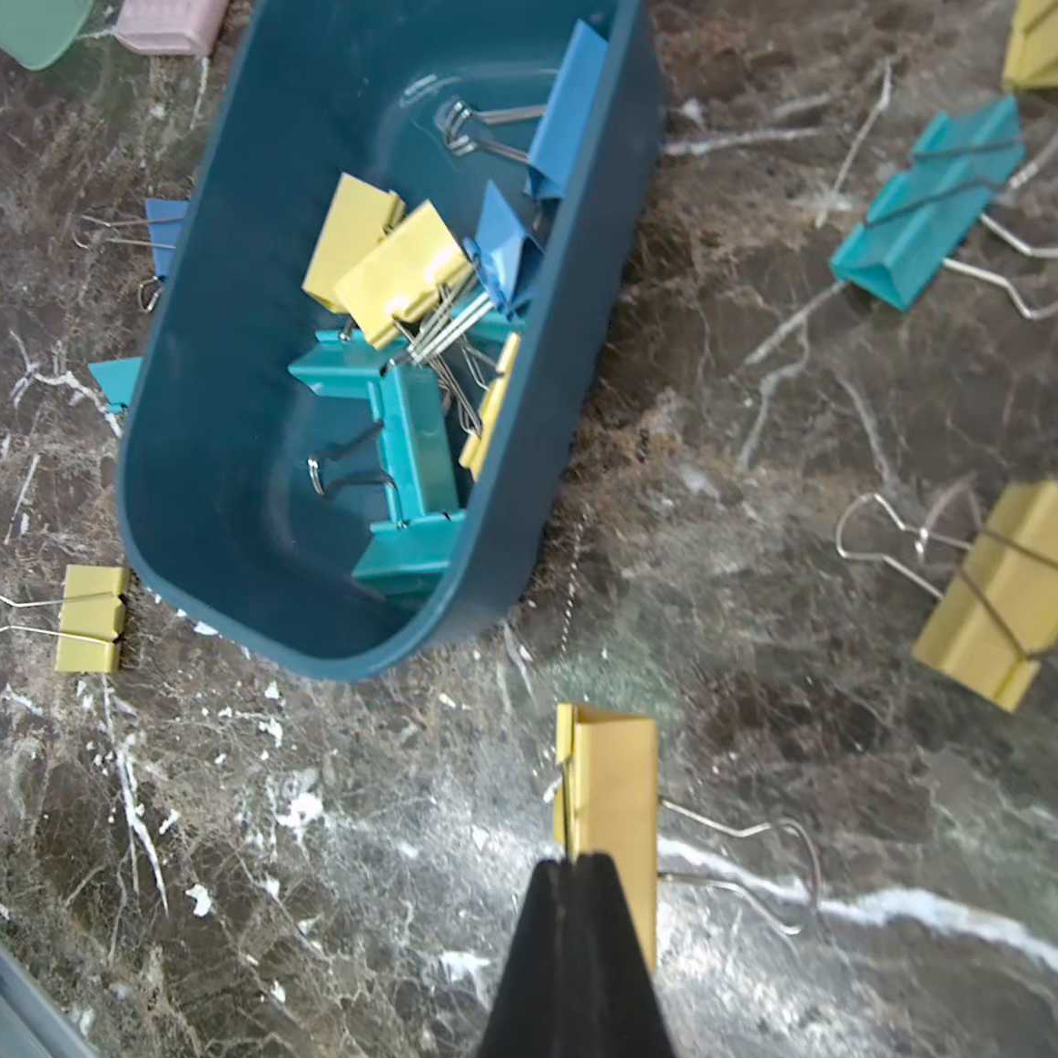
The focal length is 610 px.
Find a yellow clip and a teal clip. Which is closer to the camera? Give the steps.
Yellow clip: pixel (365, 210), depth: about 26.3 cm
Teal clip: pixel (934, 198), depth: about 16.7 cm
Comparison: 16.7 < 26.3
Closer: teal clip
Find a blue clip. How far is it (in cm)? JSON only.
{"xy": [565, 119], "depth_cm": 21.8}
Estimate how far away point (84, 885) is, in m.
0.308
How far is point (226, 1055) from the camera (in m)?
0.259
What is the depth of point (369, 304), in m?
0.245
